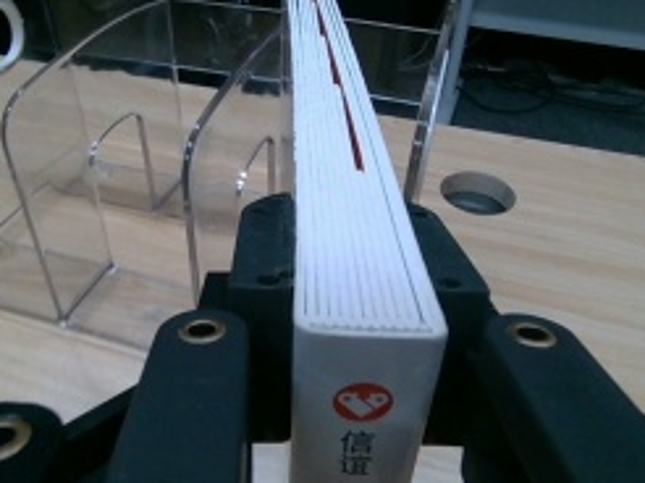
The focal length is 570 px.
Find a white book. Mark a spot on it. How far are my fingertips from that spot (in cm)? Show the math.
Where the fingertips would meet: at (332, 258), depth ≈ 11.2 cm
White book: at (368, 313), depth ≈ 6.9 cm
Forward = object depth − fingertip depth = 6.9 − 11.2 = -4.3 cm
Right of the fingertips ≈ 0.1 cm
Down from the fingertips ≈ 0.4 cm
Total distance = √(forward² + right² + down²) = √((-4.3)² + 0.1² + 0.4²) = 4.3 cm
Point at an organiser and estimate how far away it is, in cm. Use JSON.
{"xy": [69, 111], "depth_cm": 26.2}
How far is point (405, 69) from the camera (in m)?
0.29
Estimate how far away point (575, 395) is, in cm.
6.2
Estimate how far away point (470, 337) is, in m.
0.08
